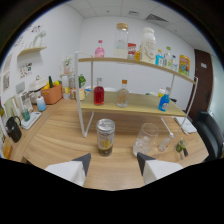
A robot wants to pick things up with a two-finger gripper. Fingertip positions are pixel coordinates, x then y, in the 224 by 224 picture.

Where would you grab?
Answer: [[93, 131], [117, 132]]

